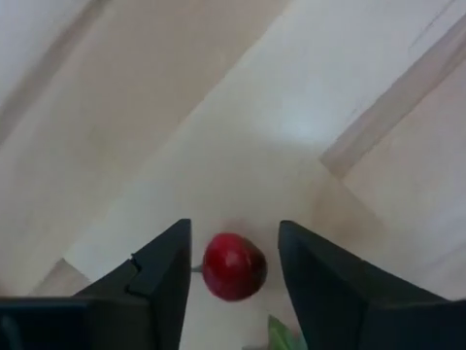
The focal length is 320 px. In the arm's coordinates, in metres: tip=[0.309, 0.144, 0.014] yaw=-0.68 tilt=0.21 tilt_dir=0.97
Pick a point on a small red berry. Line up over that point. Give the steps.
Small red berry: at (233, 266)
Where the gripper would land: (236, 231)
Error right in the image ≈ -0.002 m
Error up in the image ≈ -0.010 m
Image right, in the arm's axes = (cos(yaw), sin(yaw)) = (cos(-0.68), sin(-0.68)) = (0.778, -0.629)
Image up, in the arm's axes = (-sin(yaw), cos(yaw)) = (0.629, 0.778)
Move = error right × image right + error up × image up = -0.002 × (0.778, -0.629) + (-0.010) × (0.629, 0.778) = (-0.008, -0.007) m
New position = tip + move = (0.309, 0.144) + (-0.008, -0.007) = (0.301, 0.137) m
Length of the move = √((-0.008)² + (-0.007)²) = 0.011 m
Lined up already (within 0.02 m)? 0.011 < 0.02, so yes
